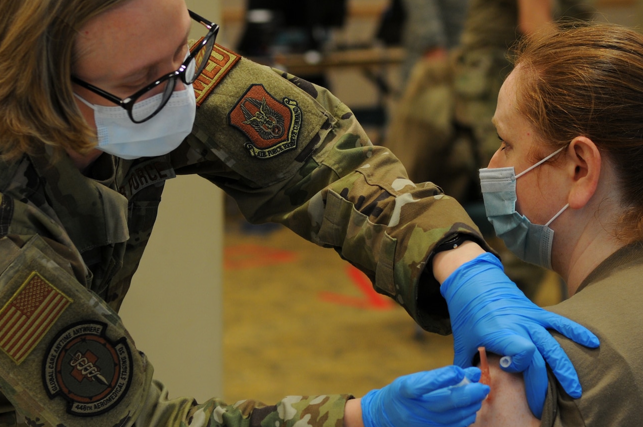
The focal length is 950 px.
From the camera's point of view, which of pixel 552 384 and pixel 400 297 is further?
pixel 400 297

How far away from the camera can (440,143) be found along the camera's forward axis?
313 centimetres

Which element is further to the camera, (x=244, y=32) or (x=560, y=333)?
(x=244, y=32)

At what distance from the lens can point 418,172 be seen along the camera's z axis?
3135 millimetres

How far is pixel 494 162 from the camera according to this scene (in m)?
1.29

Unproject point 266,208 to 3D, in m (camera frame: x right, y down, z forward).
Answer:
(-0.08, -0.01, 1.31)

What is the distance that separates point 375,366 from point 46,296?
2.51 metres

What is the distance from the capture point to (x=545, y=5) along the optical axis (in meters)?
2.78

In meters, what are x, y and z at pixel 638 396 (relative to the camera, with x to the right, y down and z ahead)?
(0.32, 0.19, 0.96)

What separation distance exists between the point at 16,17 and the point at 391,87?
548cm

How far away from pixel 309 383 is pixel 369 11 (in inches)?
166

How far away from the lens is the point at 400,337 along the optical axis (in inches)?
144

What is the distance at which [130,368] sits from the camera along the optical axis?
3.15ft

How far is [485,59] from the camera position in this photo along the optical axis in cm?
301

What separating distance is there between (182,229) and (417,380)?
861mm

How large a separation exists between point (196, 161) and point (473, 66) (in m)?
1.94

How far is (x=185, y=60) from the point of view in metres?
1.06

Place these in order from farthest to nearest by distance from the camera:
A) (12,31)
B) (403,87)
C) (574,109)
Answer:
(403,87)
(574,109)
(12,31)

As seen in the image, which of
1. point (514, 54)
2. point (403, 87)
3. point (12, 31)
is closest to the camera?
point (12, 31)

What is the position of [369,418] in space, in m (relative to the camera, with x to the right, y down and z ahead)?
(0.05, 0.22, 1.00)

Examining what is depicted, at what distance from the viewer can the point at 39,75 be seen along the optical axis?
93cm

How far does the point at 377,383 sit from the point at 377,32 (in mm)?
2776

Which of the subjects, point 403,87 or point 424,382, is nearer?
point 424,382
